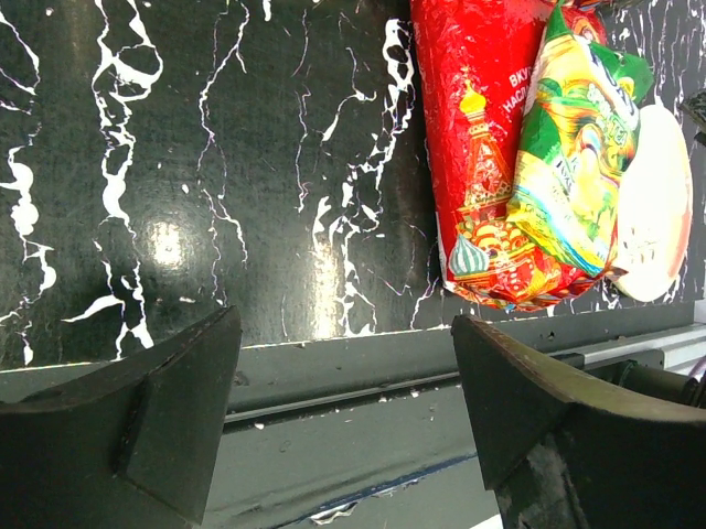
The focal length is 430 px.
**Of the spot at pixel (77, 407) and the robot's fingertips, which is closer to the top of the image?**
the robot's fingertips

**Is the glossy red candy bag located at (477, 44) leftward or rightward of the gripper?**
right

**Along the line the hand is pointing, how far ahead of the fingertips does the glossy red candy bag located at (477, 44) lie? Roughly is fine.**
7 inches

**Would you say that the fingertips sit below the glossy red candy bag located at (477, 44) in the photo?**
yes

